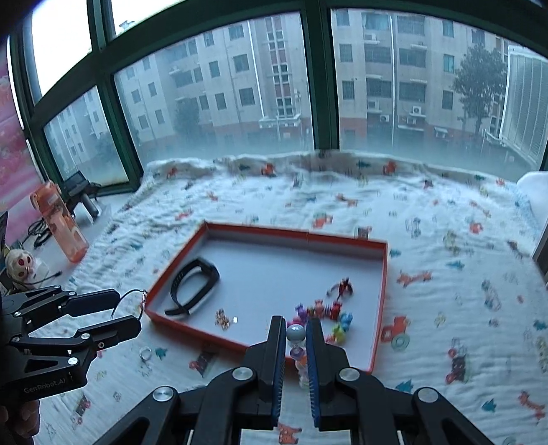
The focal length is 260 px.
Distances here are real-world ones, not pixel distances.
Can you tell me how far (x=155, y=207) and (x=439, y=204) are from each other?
0.62 m

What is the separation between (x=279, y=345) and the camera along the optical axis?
89 millimetres

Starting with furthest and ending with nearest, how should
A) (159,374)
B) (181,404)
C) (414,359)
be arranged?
1. (159,374)
2. (414,359)
3. (181,404)

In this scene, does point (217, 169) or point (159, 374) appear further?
point (217, 169)

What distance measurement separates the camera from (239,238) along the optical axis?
42.2cm

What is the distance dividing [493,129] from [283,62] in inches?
19.70

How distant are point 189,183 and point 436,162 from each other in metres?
0.60

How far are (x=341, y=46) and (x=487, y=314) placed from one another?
21.01 inches

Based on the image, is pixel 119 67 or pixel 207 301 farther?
pixel 119 67

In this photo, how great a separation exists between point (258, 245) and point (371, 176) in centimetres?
29.1

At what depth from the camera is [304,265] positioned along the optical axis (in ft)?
1.17

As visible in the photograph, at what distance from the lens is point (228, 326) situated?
0.957 ft

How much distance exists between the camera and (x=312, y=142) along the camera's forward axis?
0.58 meters

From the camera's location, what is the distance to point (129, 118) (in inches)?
26.01

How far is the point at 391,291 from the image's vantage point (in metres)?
0.29

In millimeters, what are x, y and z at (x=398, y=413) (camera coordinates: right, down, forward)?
(35, 53, 51)

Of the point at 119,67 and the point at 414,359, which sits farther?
the point at 119,67

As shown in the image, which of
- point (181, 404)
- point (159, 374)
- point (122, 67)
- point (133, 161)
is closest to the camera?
point (181, 404)

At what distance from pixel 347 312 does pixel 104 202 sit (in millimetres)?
880

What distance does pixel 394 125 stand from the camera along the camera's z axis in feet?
1.62

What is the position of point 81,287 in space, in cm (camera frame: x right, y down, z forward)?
(-39.5, 11.3, 40.1)

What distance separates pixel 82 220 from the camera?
716 mm

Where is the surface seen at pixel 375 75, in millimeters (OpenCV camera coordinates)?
(200, -314, 444)
